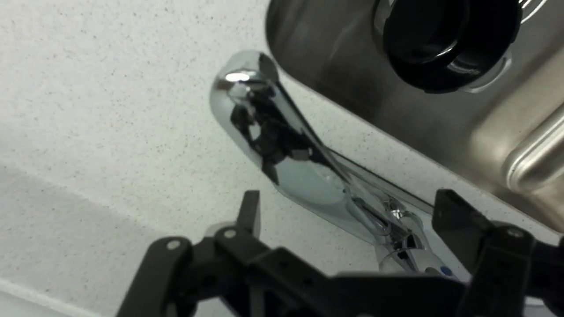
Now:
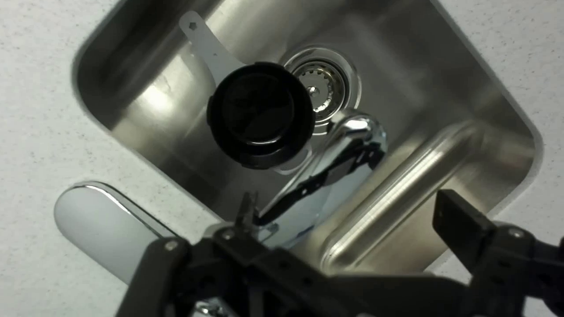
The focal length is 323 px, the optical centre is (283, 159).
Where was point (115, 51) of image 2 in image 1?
out of view
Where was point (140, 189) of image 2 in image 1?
[344, 140]
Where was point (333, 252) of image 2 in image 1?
[520, 168]
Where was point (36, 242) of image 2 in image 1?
hidden
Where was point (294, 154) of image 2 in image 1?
[490, 68]
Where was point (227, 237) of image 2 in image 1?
on the gripper
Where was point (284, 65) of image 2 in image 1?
out of view
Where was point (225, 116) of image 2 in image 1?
[402, 39]
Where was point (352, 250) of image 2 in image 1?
[546, 163]
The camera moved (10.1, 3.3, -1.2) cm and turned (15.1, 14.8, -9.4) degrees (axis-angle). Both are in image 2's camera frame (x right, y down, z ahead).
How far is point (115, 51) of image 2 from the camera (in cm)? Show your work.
In image 1: out of view, so can't triangulate
Estimated depth ~ 34.7 cm
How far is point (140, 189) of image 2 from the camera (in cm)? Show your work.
In image 1: (344, 140)
Lens distortion: small
Corrected for the turn = (344, 140) rotated by (-15.1, -14.8, 9.4) degrees = (255, 229)
Shift in x = 255 - 140 = 115 px
Pixels from centre = 255 - 283 = -28 px
Depth = (focal length * move right - pixels from centre * move ahead) / shift = (323 * 10.1 - (-28) * (-1.2)) / 115 = (3262.3 - 33.6) / 115 = 3228.7 / 115 = 28.1 cm
